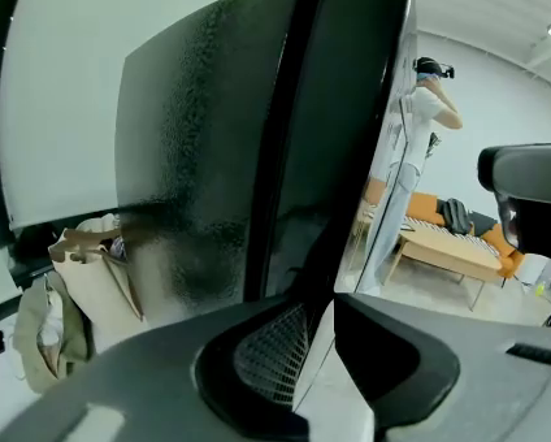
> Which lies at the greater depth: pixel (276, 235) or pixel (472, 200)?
Pixel (472, 200) is the farther one.
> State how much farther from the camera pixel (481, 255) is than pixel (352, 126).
About 104.1 centimetres further away.
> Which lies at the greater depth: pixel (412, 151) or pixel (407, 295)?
The more distant is pixel (407, 295).
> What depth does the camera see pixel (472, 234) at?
It's roughly 153.2 centimetres from the lens.
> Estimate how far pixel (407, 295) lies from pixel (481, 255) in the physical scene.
~79.5 centimetres
